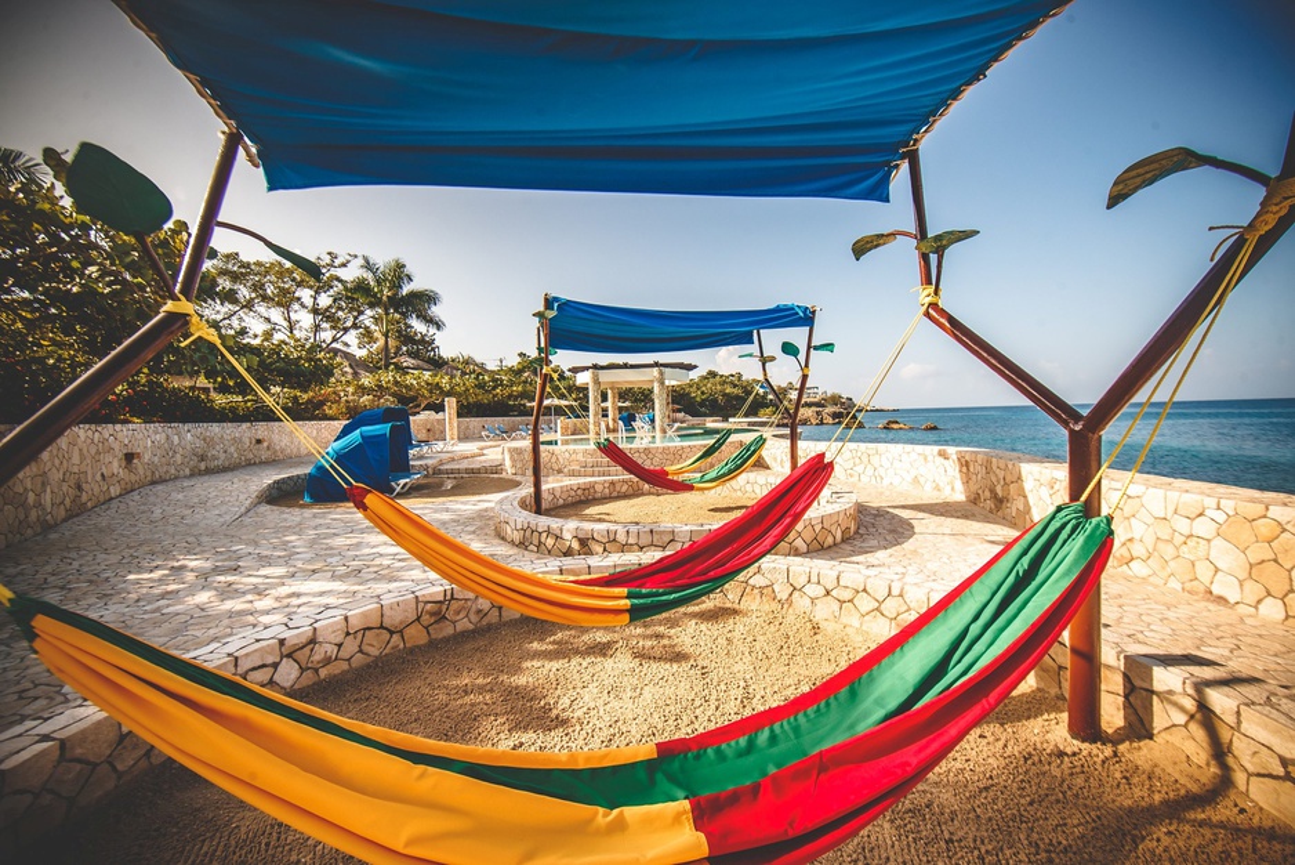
[INFO] the colorful hammock @ <609, 587> z distance from camera (cm): 252
[INFO] estimated depth of the spot at <1270, 587> (cm): 266
[INFO] viewer distance to the spot at <323, 665> (cm): 251
[INFO] the spot at <396, 644> depth value (cm): 277
[INFO] the spot at <829, 612> distance from viewpoint (cm): 306
[INFO] distance between the colorful hammock @ <609, 587> and the spot at <1270, 587> (cm): 326
